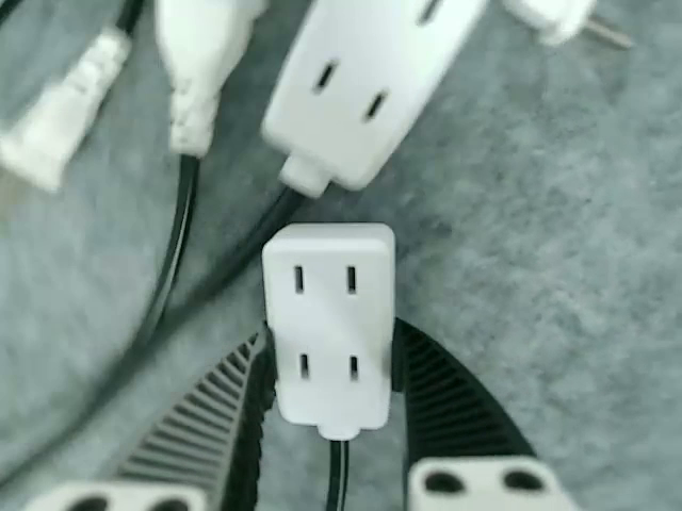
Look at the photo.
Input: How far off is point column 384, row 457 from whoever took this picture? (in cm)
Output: 14.4 cm from the camera.
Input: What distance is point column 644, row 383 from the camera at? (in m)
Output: Its depth is about 0.132 m.
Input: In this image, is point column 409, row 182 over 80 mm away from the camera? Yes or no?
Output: Yes
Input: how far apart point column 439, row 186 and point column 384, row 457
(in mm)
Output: It comes to 82 mm.
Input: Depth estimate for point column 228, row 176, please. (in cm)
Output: Roughly 11.9 cm.
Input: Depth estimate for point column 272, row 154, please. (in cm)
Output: Looks like 11.8 cm.
